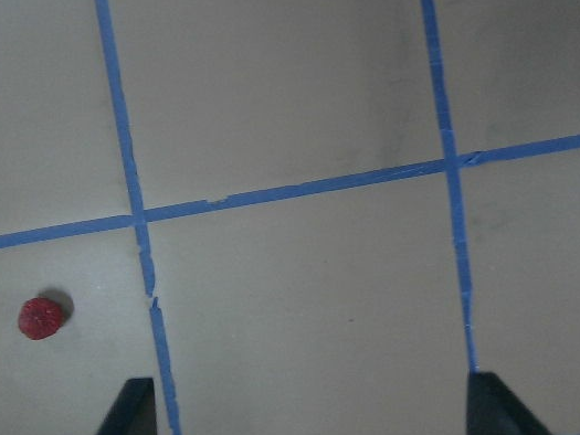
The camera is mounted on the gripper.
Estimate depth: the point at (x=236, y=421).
I'd estimate 41.2 centimeters.

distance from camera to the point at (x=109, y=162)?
The camera is 38.5 centimeters from the point at (x=109, y=162).

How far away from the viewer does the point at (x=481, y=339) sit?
41.2 centimeters.

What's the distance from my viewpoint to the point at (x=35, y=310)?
I'd estimate 38.0 centimeters.

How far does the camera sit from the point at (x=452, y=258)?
The point at (x=452, y=258) sits about 40.3 centimeters away.

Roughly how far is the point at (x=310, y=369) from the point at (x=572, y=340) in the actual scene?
Estimated: 20.7 centimeters.

